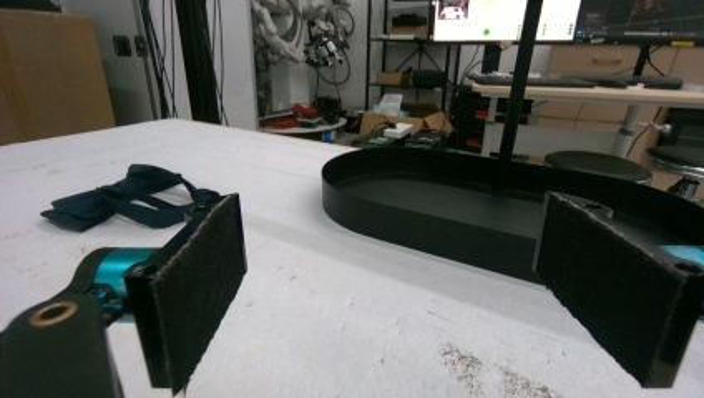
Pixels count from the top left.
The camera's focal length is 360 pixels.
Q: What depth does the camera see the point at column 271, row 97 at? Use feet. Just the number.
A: 10.4
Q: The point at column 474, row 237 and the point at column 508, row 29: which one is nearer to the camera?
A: point at column 474, row 237
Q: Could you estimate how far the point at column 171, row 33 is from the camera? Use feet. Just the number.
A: 5.5
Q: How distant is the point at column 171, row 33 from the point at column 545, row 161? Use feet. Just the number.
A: 5.6
